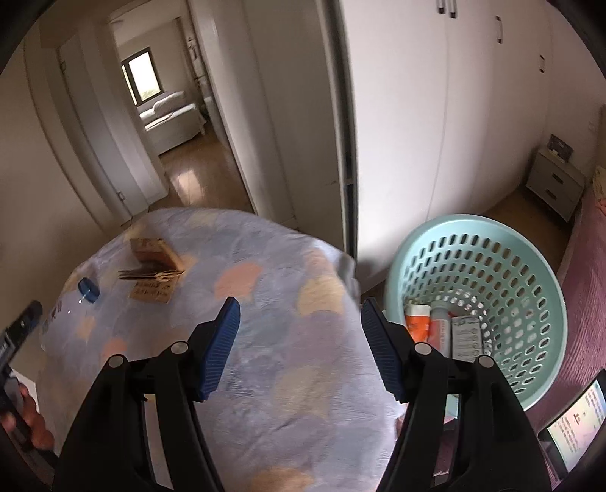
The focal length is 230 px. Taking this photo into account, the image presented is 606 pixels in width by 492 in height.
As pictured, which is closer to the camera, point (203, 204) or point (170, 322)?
point (170, 322)

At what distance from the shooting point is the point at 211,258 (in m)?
0.268

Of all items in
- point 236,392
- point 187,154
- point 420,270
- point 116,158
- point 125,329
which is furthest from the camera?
point 187,154

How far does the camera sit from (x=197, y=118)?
113.20 inches

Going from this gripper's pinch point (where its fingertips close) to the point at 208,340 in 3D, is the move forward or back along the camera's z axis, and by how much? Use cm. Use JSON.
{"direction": "back", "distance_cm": 5.0}

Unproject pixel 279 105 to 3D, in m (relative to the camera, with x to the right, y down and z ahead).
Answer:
(-0.085, -0.504, 0.726)

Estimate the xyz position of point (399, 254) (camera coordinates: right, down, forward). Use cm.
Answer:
(11.0, 1.1, 25.1)

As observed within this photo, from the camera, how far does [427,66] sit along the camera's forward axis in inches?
14.84

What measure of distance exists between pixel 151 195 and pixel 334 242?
204.0 cm

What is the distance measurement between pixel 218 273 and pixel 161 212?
0.190 m

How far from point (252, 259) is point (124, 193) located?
91.56 inches

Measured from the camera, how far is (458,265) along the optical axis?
0.321m

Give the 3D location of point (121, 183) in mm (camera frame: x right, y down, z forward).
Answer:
(-1751, -599, 1681)

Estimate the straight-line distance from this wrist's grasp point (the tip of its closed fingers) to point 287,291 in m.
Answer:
0.099

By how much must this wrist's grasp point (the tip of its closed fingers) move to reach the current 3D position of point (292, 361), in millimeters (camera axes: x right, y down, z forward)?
(-10, 62, 51)

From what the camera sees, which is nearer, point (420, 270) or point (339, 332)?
point (339, 332)

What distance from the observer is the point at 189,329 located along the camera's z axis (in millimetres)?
210

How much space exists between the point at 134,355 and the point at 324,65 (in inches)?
22.18

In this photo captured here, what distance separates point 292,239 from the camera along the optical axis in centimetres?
26.8

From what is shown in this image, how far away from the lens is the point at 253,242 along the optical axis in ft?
0.898

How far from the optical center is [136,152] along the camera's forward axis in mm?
1612

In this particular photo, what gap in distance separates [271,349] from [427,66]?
0.645 m

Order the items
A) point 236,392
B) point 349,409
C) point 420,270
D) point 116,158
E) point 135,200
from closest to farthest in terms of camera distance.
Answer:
1. point 349,409
2. point 236,392
3. point 420,270
4. point 116,158
5. point 135,200

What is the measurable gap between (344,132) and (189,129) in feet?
11.158

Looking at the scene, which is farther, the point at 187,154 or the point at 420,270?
the point at 187,154

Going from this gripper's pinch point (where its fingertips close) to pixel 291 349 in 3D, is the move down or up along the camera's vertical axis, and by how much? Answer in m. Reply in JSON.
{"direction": "down", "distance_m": 0.054}

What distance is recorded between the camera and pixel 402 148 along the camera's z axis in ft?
1.700
